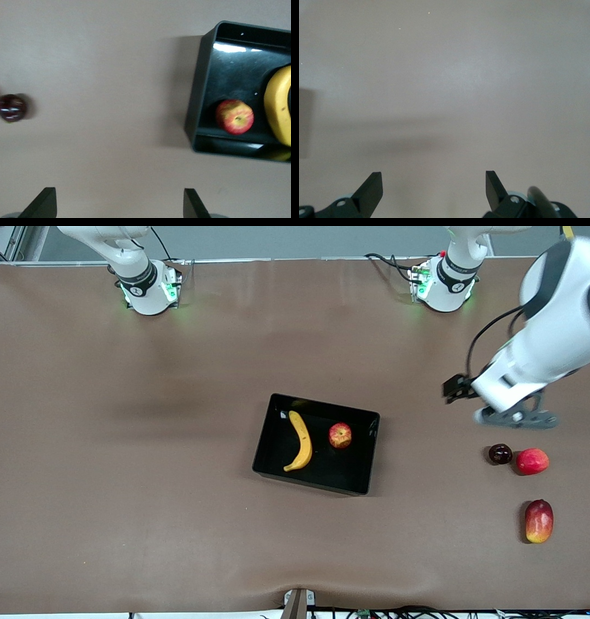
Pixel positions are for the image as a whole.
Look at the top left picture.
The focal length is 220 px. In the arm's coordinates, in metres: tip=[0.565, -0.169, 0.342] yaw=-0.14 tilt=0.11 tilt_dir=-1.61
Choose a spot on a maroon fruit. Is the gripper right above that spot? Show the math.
Maroon fruit: at (12, 108)
Going straight down, the gripper lands at: (126, 115)
Gap right in the image ≈ -0.236 m
Gap up in the image ≈ 0.030 m
Image right, in the arm's axes = (cos(yaw), sin(yaw)) = (cos(-0.14), sin(-0.14)) = (0.990, -0.140)
Image up, in the arm's axes = (-sin(yaw), cos(yaw)) = (0.140, 0.990)
Move = gap right * image right + gap up * image up = -0.236 * (0.990, -0.140) + 0.030 * (0.140, 0.990) = (-0.229, 0.063) m
Target = tip + move = (0.565, -0.169) + (-0.229, 0.063) = (0.336, -0.106) m
Distance to move = sqrt((-0.229)^2 + 0.063^2) = 0.238 m
Lined up (within 0.02 m)? 0.238 >= 0.02, so no
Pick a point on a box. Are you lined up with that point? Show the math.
Box: at (198, 93)
Going straight down, the gripper lands at: (126, 115)
Gap right in the image ≈ 0.141 m
Gap up in the image ≈ 0.053 m
Image right, in the arm's axes = (cos(yaw), sin(yaw)) = (cos(-0.14), sin(-0.14)) = (0.990, -0.140)
Image up, in the arm's axes = (-sin(yaw), cos(yaw)) = (0.140, 0.990)
Move = gap right * image right + gap up * image up = 0.141 * (0.990, -0.140) + 0.053 * (0.140, 0.990) = (0.147, 0.033) m
Target = tip + move = (0.565, -0.169) + (0.147, 0.033) = (0.712, -0.136) m
Distance to move = sqrt(0.147^2 + 0.033^2) = 0.151 m
Lined up (within 0.02 m)? 0.151 >= 0.02, so no
